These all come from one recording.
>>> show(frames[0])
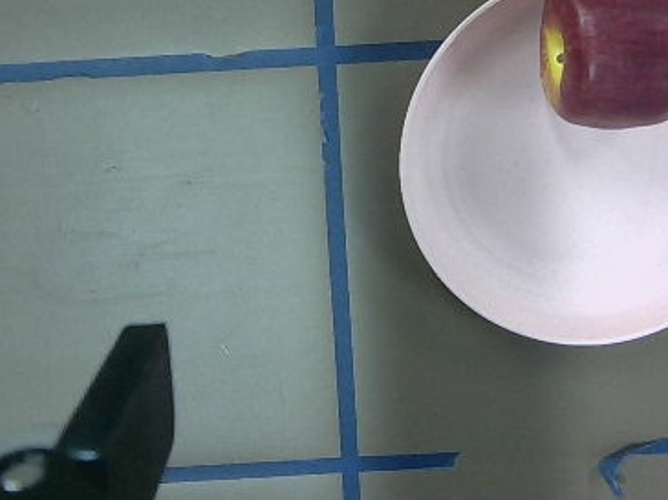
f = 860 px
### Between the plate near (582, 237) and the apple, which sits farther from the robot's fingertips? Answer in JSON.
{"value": "plate"}

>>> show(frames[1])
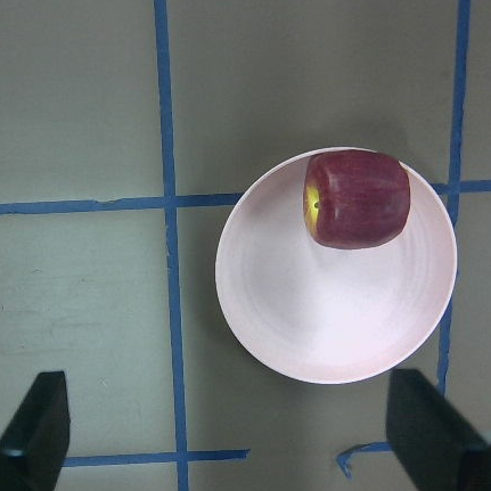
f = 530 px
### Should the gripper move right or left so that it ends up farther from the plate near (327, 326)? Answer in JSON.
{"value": "left"}

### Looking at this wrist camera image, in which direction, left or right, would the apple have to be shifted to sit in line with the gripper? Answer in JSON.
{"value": "left"}

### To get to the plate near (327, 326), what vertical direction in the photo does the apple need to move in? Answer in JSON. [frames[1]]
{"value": "down"}

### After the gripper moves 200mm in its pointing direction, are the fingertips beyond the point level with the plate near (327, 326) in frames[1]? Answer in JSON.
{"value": false}

